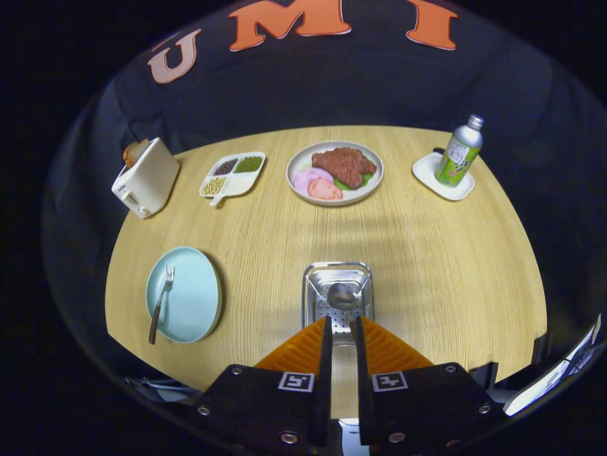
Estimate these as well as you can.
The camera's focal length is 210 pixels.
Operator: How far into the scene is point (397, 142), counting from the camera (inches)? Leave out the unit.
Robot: 18.7
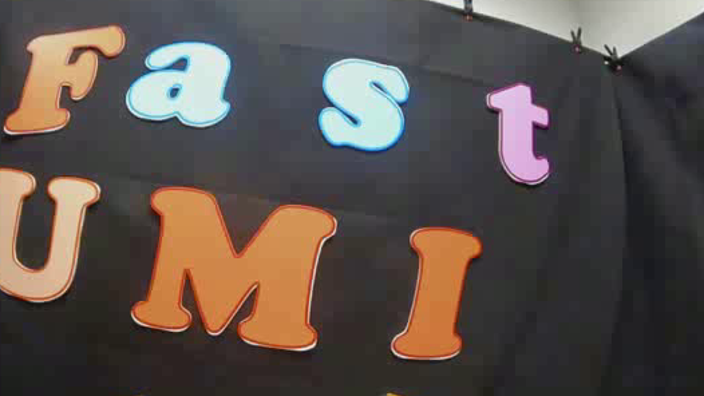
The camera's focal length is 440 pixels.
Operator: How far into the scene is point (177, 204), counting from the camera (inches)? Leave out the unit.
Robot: 31.6
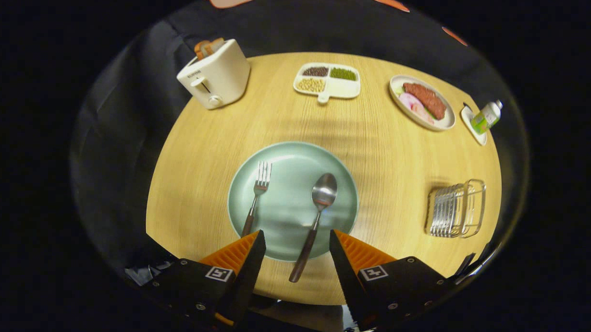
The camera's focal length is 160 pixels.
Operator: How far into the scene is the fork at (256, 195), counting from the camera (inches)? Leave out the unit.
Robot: 9.9
